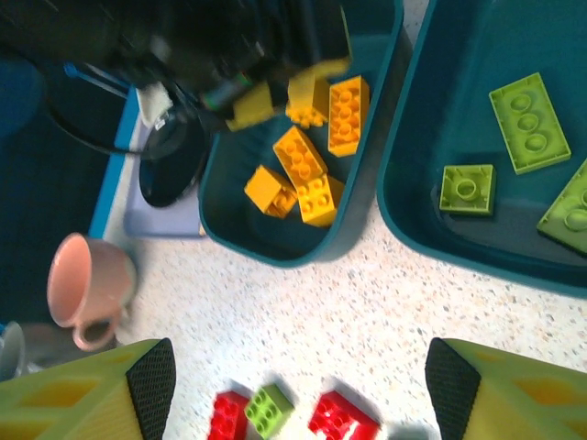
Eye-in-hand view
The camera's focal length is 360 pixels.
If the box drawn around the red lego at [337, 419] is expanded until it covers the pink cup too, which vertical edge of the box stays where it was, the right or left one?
right
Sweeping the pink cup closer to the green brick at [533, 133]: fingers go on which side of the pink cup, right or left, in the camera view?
left
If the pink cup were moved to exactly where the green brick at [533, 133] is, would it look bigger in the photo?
yes
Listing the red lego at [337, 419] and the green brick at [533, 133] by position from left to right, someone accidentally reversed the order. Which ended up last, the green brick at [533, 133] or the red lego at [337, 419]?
the red lego
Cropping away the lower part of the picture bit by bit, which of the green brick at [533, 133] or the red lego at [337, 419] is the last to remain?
the green brick
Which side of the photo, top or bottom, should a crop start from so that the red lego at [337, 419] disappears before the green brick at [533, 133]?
bottom
